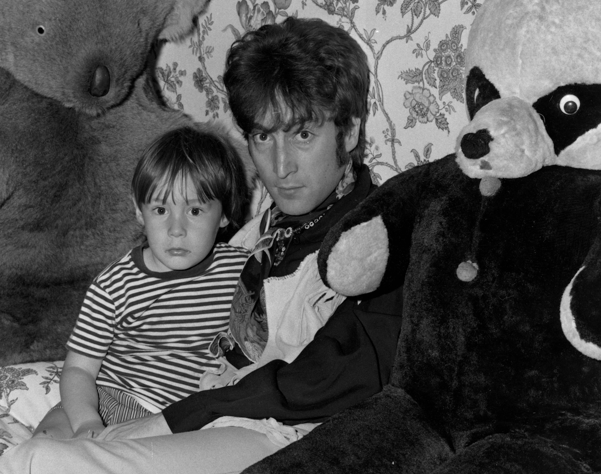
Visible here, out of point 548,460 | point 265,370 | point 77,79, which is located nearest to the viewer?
point 548,460

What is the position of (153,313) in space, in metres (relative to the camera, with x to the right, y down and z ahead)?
(-0.21, 0.11, 1.52)

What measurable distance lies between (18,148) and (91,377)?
1.39 feet

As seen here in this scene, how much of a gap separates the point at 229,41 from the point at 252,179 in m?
0.26

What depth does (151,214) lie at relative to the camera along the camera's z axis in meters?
1.49

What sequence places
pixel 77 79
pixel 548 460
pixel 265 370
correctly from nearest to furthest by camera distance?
1. pixel 548 460
2. pixel 265 370
3. pixel 77 79

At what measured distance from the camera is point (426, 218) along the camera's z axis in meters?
1.21

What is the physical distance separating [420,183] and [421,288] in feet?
0.43

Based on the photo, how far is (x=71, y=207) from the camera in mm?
1732

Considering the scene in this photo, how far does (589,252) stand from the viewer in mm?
1065

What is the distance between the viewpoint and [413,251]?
1.22 m

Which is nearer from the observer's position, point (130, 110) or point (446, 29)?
point (446, 29)

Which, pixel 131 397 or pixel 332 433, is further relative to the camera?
pixel 131 397

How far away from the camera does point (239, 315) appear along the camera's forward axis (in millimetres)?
1457

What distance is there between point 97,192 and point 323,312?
54 centimetres

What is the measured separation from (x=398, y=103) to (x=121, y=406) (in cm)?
60

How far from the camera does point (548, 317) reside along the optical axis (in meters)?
1.10

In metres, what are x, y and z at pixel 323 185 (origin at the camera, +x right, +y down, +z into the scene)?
(0.03, -0.07, 1.47)

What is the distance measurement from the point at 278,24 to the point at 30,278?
0.61m

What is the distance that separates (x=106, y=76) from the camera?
5.48 feet

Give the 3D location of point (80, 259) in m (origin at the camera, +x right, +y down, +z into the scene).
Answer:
(-0.37, 0.04, 1.75)

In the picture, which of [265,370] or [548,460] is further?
[265,370]

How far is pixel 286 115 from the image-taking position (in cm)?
144
